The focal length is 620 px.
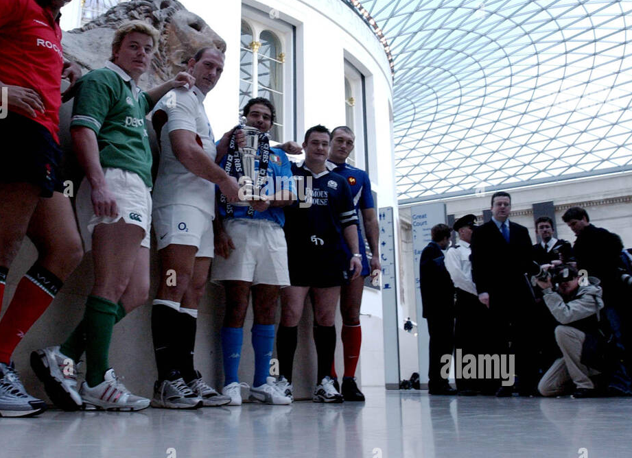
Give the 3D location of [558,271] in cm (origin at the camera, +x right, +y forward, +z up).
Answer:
(254, 666, -45)

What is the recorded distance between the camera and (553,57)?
3541 centimetres

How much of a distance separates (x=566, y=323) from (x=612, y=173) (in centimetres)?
3339

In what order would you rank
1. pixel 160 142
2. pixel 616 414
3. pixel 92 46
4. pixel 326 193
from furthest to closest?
1. pixel 92 46
2. pixel 326 193
3. pixel 160 142
4. pixel 616 414

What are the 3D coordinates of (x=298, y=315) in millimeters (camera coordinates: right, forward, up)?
(-148, 5010, -697)

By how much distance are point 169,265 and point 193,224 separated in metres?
0.30

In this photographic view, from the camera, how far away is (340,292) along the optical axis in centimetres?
559

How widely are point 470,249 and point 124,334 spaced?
5.19 meters

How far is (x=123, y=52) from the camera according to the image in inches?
144

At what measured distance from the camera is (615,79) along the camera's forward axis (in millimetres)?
36754

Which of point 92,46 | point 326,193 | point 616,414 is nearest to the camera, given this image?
point 616,414

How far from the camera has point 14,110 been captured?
8.76ft

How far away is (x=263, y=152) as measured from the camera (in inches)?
181

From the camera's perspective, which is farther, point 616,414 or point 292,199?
point 292,199

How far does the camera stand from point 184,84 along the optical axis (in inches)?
152

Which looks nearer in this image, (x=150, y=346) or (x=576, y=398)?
(x=150, y=346)

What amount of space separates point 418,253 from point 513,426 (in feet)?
41.0

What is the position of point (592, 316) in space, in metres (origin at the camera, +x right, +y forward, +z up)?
(2.76, 6.39, -0.87)

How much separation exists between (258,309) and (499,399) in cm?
252

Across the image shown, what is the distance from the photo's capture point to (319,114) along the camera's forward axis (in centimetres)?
2005

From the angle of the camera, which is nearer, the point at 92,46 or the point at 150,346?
the point at 150,346

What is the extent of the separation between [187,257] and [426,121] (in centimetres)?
3911

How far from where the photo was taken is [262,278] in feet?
14.8
